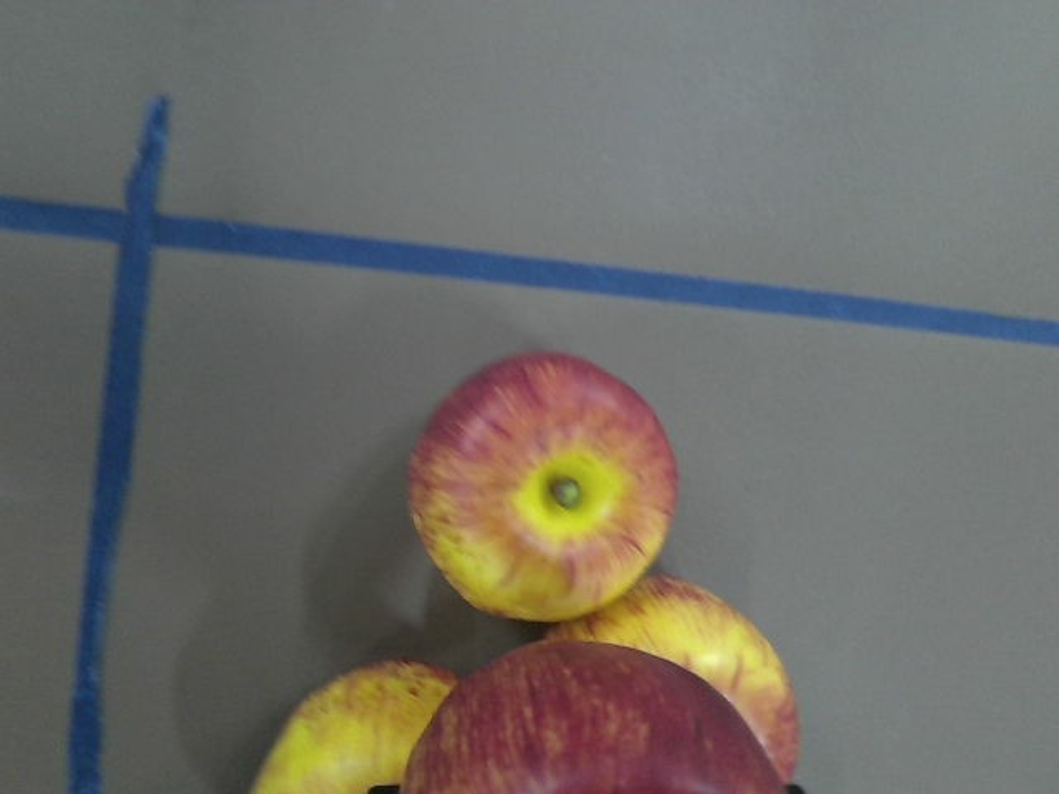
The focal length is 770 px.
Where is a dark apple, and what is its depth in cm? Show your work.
Pixel: (565, 715)
Edges: (434, 717), (740, 717)
Span in pixels = 740 - 434 = 306 px
True span ≈ 5.7 cm
Distance = focal length · true span / span in pixels = 770 · 5.7 / 306 = 14.3 cm
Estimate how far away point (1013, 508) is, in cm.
28.6
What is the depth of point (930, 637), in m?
0.278
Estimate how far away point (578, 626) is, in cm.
20.0
